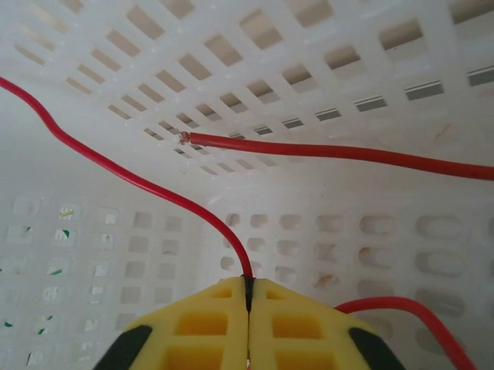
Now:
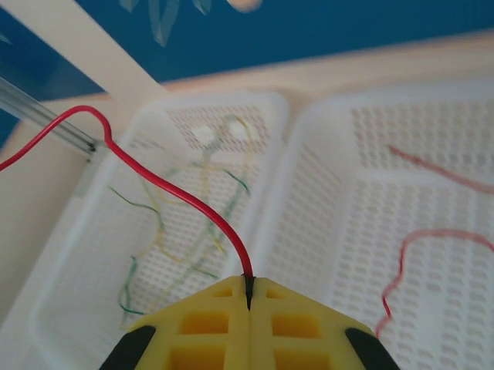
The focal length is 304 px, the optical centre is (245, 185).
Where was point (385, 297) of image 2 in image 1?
out of view
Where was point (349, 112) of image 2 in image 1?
[19, 57]
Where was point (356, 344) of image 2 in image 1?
on the gripper
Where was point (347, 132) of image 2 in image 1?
[94, 114]
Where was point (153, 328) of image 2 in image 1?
on the gripper
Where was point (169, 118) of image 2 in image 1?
out of view
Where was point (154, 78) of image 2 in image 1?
out of view
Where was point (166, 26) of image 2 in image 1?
out of view
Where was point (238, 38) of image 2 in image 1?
out of view
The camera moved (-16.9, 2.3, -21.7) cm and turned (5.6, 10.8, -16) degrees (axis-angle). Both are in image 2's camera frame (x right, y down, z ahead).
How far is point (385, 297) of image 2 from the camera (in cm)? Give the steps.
Match in image 1: out of view, so can't triangulate
Estimated depth ≈ 28.2 cm
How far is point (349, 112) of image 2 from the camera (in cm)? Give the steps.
Match in image 1: (19, 57)
Lens distortion: small
Without the rotation = (19, 57) rotated by (-5.6, -10.8, 16) degrees = (-21, 2)
Shift in x = -21 - 349 = -370 px
Pixels from centre = -21 - 245 = -266 px
Depth = (focal length * move right - pixels from centre * move ahead) / shift = (304 * (-16.9) - (-266) * (-21.7)) / (-370) = (-5137.6 - 5772.2) / (-370) = -10909.8 / (-370) = 29.5 cm
